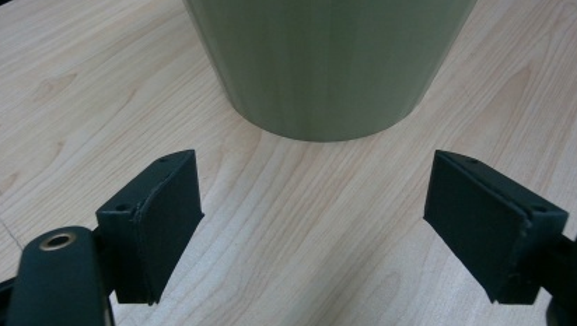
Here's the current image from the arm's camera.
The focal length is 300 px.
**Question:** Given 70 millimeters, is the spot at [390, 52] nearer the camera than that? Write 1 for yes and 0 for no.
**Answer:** 0

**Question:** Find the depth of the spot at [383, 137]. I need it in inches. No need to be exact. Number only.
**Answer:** 8

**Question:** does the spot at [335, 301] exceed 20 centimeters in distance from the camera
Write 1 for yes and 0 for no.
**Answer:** 0

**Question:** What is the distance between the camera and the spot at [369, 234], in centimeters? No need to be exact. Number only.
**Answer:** 16

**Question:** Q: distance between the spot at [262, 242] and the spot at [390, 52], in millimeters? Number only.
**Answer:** 116

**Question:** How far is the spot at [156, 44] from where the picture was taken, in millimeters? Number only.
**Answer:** 273

